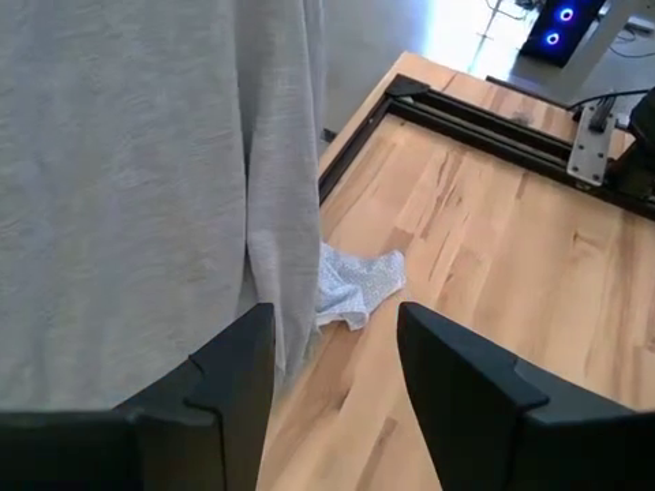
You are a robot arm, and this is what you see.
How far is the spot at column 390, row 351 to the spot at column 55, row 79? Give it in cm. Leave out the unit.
39.4
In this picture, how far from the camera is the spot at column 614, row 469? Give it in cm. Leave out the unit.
4.5
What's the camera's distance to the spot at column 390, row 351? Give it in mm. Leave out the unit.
488
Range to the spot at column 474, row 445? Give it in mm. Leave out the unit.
72
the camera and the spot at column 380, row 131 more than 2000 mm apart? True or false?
false
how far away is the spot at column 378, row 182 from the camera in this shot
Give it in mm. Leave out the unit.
636
